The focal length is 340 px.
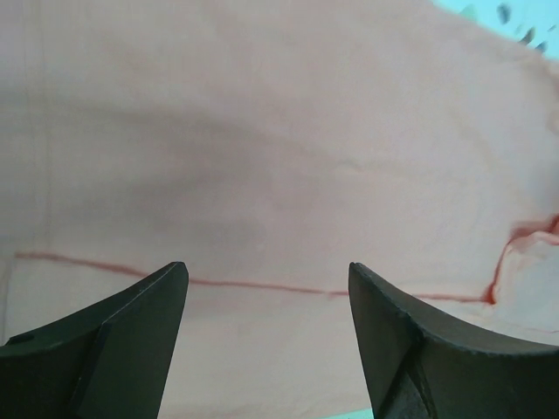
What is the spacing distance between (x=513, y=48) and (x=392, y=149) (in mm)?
133

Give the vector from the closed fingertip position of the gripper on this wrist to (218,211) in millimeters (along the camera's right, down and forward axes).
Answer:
(-32, -25, 60)

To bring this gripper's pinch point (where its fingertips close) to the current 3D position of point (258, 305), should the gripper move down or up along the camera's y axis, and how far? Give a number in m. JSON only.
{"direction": "down", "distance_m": 0.042}

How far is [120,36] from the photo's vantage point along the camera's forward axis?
0.161 meters

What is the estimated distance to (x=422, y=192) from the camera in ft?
0.897

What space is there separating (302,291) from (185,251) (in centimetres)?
9.5

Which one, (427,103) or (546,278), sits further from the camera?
(546,278)

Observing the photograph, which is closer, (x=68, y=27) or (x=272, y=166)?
(x=68, y=27)

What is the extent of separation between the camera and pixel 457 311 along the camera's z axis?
0.346m

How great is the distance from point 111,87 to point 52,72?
0.080ft

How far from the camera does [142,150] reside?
181mm

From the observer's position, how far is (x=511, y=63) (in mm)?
270

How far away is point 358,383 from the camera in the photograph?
0.317m

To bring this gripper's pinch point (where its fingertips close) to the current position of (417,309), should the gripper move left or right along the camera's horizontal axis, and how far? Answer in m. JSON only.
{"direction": "right", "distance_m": 0.044}

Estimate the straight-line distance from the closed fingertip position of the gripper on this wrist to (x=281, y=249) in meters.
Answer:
0.088

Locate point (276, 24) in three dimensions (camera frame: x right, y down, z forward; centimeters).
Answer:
(-0.5, -10.5, 18.8)

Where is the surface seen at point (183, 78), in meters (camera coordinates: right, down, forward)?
(-0.053, -0.070, 0.178)

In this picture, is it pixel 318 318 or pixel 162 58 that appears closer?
pixel 162 58

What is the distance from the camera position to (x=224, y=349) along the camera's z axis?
242 millimetres

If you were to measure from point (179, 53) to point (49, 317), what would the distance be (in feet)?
0.525

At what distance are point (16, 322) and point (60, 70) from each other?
0.439 ft

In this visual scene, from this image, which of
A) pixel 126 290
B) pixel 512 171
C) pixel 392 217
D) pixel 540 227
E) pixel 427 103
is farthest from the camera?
pixel 540 227

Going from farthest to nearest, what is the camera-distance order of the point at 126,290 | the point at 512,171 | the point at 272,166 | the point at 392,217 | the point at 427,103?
the point at 512,171 → the point at 392,217 → the point at 427,103 → the point at 272,166 → the point at 126,290

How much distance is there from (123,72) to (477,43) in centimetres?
24.4

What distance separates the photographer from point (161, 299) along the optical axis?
0.377ft

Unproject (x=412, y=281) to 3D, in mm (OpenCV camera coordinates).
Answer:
(114, 62, 303)

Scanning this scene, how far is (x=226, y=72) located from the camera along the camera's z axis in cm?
18.5
